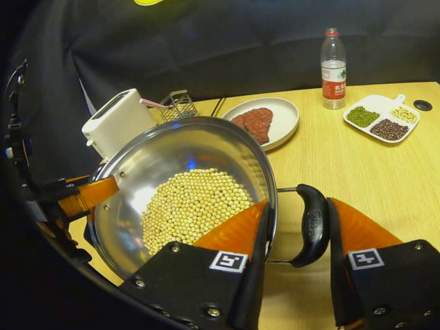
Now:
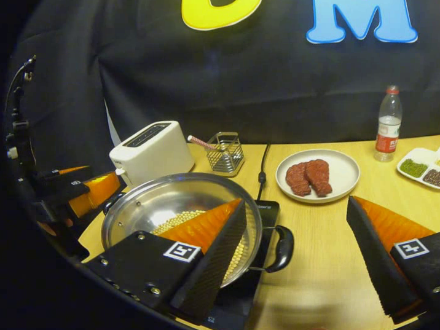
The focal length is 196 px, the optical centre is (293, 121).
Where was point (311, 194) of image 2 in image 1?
hidden
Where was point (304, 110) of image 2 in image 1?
[251, 62]
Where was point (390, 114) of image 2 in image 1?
[332, 57]
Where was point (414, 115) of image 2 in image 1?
[369, 60]
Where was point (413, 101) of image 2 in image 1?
[367, 46]
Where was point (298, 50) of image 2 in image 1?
[239, 5]
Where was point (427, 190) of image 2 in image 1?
[374, 143]
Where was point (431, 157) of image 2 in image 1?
[387, 105]
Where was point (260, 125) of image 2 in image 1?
[213, 81]
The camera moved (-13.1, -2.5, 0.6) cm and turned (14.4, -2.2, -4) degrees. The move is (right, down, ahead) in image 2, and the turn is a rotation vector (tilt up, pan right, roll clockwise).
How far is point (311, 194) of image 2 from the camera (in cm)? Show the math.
Match in image 1: hidden, so can't triangulate
Depth by eye ≈ 41.1 cm
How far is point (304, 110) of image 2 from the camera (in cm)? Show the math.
Match in image 1: (251, 62)
Lens distortion: too large to triangulate
Depth by eye ≈ 60.6 cm
